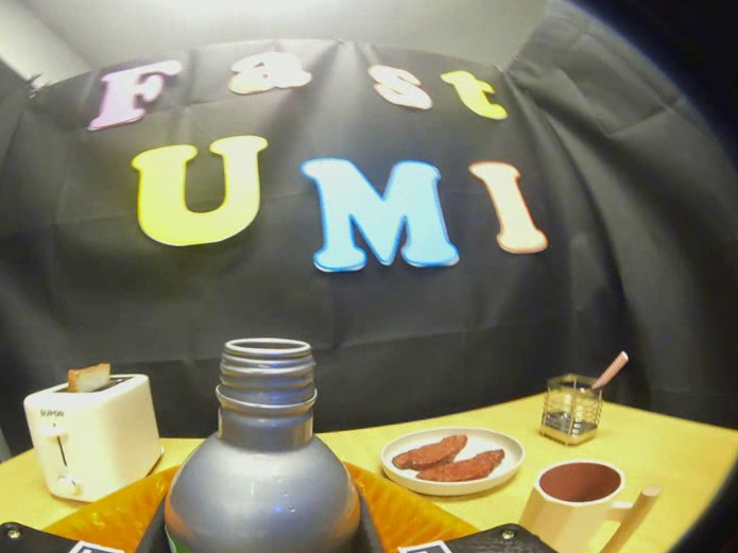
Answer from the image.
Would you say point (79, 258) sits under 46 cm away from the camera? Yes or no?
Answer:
no
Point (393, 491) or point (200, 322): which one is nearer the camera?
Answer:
point (393, 491)
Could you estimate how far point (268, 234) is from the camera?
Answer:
about 69.1 cm
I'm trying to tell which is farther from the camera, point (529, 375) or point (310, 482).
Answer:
point (529, 375)
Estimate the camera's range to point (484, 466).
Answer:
about 37.3 cm
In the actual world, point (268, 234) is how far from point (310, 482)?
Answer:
about 65.8 cm
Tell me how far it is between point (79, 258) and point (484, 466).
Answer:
about 89.9 cm
